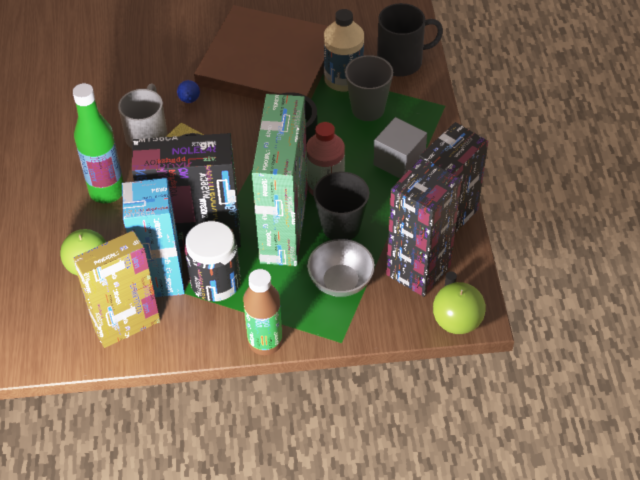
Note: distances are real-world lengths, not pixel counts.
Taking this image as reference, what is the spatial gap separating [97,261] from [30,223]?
332mm

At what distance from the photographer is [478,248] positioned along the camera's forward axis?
1858 mm

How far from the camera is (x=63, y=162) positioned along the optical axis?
198.1 centimetres

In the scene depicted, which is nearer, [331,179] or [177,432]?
[331,179]

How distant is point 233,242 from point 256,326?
5.37 inches

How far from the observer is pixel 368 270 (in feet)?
5.931

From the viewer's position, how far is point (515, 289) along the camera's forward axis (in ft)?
8.912

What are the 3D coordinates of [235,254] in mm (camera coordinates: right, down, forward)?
(-126, 22, 1745)

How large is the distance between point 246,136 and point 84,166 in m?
0.297

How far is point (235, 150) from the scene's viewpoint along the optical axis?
1.993 m

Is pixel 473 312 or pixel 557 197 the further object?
pixel 557 197

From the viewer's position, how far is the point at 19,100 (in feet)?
6.800

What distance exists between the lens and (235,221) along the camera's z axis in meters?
1.811

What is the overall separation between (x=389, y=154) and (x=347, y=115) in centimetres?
15.6

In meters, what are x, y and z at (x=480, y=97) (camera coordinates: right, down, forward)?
(0.426, -0.378, 3.098)

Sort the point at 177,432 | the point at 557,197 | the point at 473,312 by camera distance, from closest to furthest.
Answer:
the point at 473,312 < the point at 177,432 < the point at 557,197

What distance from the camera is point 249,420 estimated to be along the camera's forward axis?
2.514 metres
